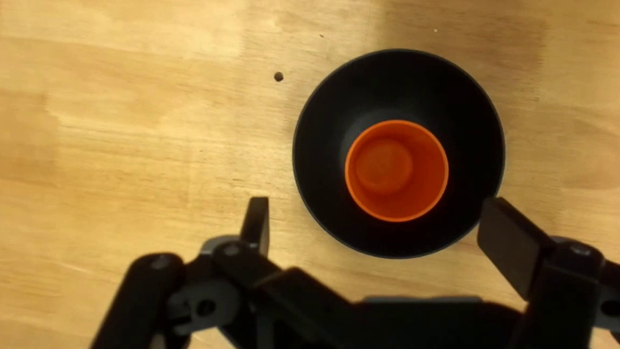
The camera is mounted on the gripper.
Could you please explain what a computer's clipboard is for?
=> A clipboard temporarily holds text or other data that you cut or copy so you can paste it elsewhere.
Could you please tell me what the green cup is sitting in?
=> The cup is actually orange, not green, and it is sitting in a black bowl.
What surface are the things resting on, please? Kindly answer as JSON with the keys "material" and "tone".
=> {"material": "wood", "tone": "light"}
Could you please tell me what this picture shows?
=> An orange cup sits inside a round black bowl on a light wooden surface, with the black fingers of a gripper in view at the bottom.
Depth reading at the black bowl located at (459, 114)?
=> 35.8 cm
